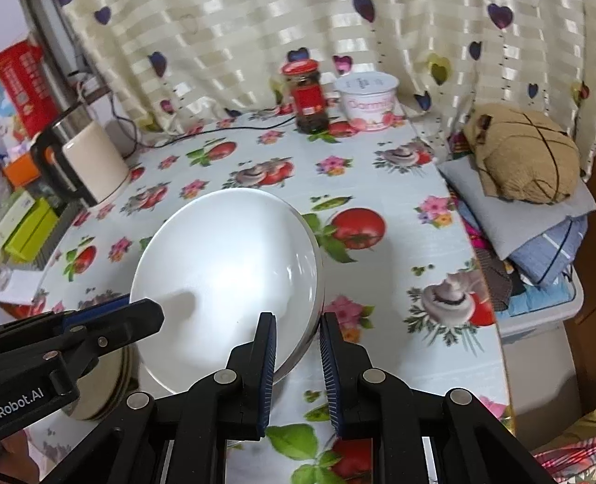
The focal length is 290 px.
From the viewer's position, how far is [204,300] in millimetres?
167

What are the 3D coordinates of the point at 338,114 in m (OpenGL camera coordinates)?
(0.083, 0.261, -0.544)

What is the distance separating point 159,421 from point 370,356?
21.6 centimetres

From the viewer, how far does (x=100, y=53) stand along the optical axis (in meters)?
0.40

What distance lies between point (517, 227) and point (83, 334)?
658 mm

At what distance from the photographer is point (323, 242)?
33.9 centimetres

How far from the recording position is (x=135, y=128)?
2.019 feet

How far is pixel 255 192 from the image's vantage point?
15.0 centimetres

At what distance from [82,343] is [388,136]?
0.50 meters

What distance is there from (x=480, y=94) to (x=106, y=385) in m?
0.87

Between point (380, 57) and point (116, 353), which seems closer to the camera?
point (116, 353)

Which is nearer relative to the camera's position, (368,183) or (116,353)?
(116,353)

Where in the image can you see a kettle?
[85, 164]

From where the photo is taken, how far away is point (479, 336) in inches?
8.69

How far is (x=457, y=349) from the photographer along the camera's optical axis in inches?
8.74

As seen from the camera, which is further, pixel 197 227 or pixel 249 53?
pixel 249 53

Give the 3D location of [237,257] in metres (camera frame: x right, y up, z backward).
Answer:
(-0.037, -0.009, -0.170)

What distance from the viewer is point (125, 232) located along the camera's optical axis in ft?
1.48
